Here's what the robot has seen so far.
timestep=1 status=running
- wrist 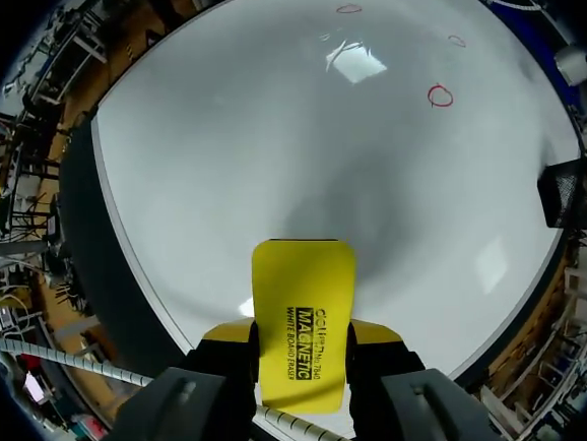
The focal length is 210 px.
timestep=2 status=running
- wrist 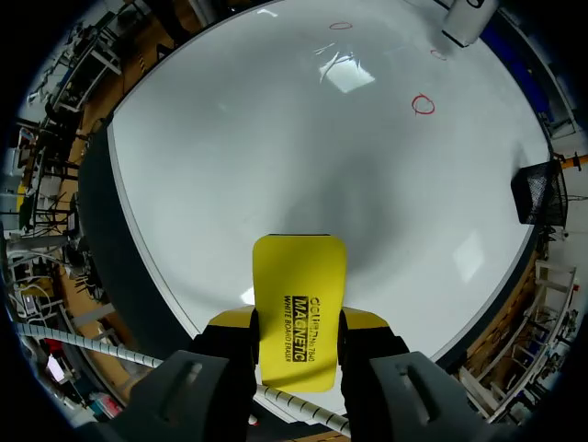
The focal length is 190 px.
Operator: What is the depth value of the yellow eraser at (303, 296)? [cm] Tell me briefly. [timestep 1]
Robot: Maybe 8.8 cm.
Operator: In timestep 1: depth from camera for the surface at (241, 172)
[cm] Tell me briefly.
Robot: It's 16.7 cm away.
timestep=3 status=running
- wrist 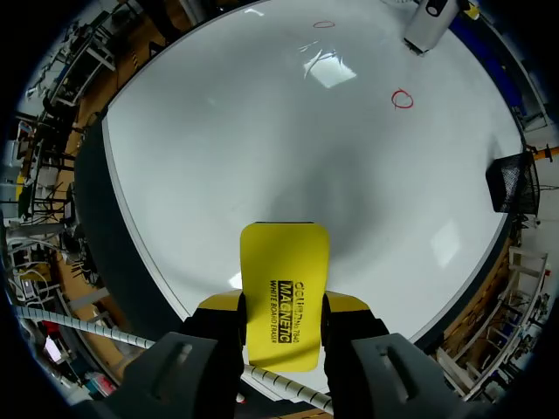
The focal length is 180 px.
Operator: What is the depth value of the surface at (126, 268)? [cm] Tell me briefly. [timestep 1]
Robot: 17.9 cm from the camera.
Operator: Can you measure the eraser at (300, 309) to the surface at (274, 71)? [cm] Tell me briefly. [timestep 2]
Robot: They're about 22.2 cm apart.
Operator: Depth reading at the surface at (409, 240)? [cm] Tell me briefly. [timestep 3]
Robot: Looks like 15.6 cm.
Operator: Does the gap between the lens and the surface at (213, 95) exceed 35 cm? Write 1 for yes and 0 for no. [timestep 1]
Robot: 0
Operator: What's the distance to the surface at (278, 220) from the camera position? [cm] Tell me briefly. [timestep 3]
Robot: Maybe 16.2 cm.
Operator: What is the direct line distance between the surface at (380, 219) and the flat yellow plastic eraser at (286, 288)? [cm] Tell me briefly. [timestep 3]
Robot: Somewhere around 11.6 cm.
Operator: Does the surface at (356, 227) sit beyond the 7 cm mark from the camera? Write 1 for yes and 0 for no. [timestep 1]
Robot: 1
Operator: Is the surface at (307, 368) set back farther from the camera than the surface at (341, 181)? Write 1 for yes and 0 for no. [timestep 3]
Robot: 0
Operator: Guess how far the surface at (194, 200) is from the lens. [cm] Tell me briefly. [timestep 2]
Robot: Maybe 16.6 cm.
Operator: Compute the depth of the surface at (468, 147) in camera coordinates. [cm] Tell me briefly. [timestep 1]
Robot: Looks like 14.8 cm.
